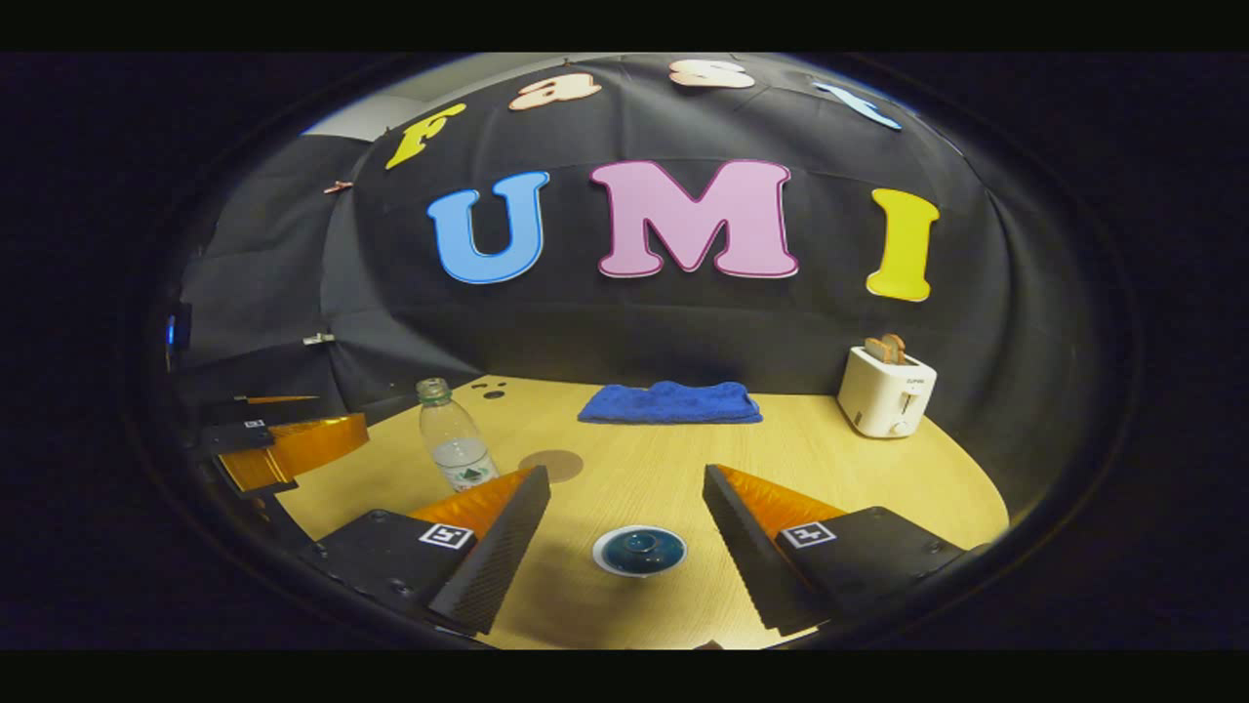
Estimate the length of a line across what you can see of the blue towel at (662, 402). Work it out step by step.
Physical size ≈ 34.1 cm
Endpoints: (588, 402), (755, 402)
Size in pixels = 755 - 588 = 167 px
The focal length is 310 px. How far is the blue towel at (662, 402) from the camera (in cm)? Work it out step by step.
Distance = focal length × physical size / size in pixels = 310 × 34.1 / 167 = 63.3 cm
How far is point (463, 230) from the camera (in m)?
0.592
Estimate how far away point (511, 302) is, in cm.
66.5
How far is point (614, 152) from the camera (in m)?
0.499
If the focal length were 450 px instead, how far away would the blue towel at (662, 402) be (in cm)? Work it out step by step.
Distance = focal length × physical size / size in pixels = 450 × 34.1 / 167 = 91.9 cm
